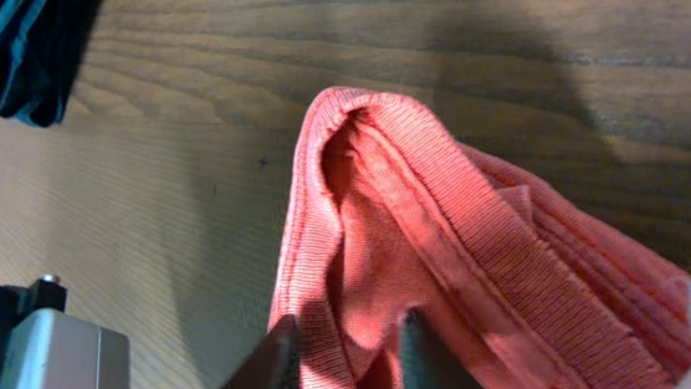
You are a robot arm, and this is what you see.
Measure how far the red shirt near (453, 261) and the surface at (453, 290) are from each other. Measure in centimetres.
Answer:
0.7 centimetres.
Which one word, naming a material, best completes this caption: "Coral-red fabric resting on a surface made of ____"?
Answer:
Wood
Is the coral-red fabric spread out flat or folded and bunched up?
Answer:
Folded and bunched up
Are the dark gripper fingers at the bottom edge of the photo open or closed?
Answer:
The gripper fingers are open, with a gap between them.
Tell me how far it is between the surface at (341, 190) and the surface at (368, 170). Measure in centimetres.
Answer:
0.8 centimetres.
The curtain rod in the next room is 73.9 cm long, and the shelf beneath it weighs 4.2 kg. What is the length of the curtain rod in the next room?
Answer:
The curtain rod is 73.9 cm long.
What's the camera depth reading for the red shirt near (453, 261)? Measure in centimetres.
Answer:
9.0 centimetres.
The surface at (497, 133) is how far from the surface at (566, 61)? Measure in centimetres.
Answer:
2.8 centimetres.
